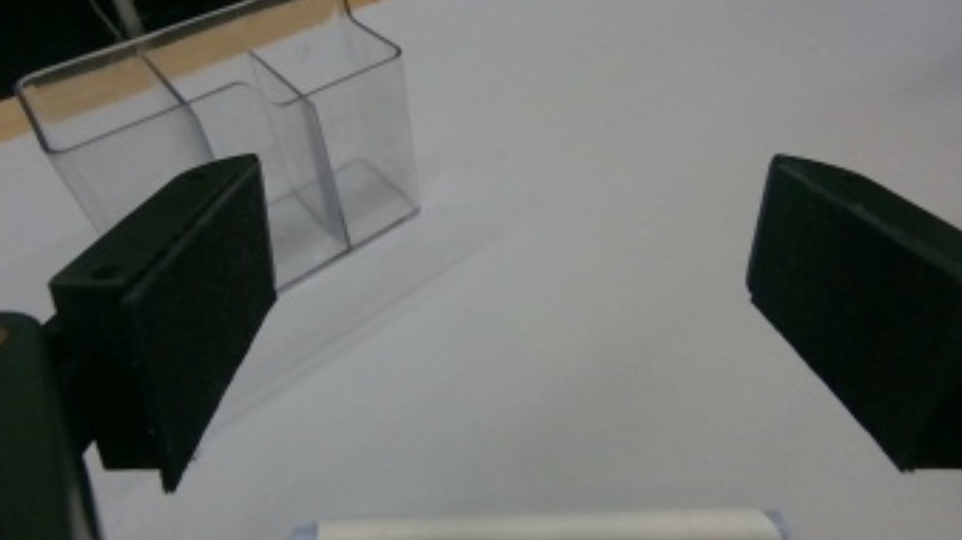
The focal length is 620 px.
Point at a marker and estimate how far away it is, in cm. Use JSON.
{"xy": [542, 532], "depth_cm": 18.8}
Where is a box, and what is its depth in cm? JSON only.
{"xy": [234, 132], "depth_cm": 22.4}
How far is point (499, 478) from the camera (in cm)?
21.1
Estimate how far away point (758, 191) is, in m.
0.307
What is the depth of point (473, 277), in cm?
28.0
